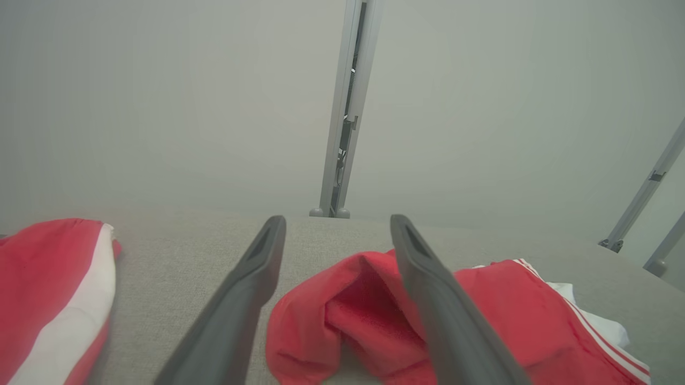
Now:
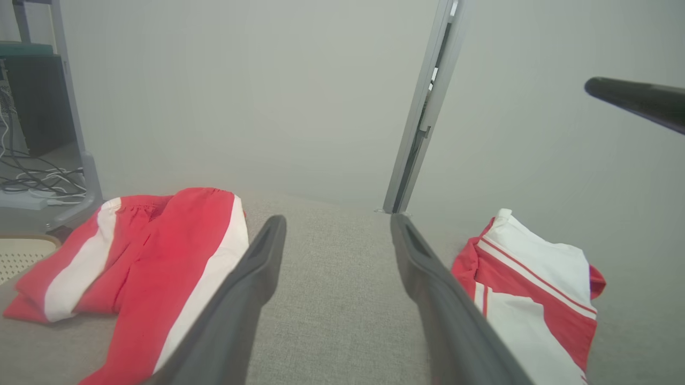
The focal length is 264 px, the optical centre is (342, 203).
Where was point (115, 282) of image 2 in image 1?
out of view
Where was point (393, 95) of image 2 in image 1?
[313, 86]
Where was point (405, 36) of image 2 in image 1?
[318, 19]
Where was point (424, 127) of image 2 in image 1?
[351, 117]
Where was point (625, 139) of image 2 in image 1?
[542, 117]
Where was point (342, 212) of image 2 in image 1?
[259, 224]
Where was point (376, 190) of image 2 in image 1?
[309, 189]
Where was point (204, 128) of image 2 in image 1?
[94, 137]
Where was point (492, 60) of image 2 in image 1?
[412, 44]
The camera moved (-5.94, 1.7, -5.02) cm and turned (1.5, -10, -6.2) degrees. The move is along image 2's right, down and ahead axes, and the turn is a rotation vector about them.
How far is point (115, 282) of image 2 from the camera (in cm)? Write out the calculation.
In image 1: out of view, so can't triangulate
Depth ≈ 21.6 cm
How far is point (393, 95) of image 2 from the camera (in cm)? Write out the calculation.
In image 1: (313, 86)
Lens distortion: small
Without the rotation = (313, 86) rotated by (-1.5, 10, 6.2) degrees = (371, 94)
Disparity in x = 371 − 393 = -22 px
Pixels from centre = 371 − 342 = 29 px
Depth = (focal length × move right − pixels from centre × move ahead) ÷ disparity = (264 × (-5.94) − 29 × (-5.02)) ÷ (-22) = (-1568.16 − (-145.58)) ÷ (-22) = -1422.58 ÷ (-22) = 64.7 cm
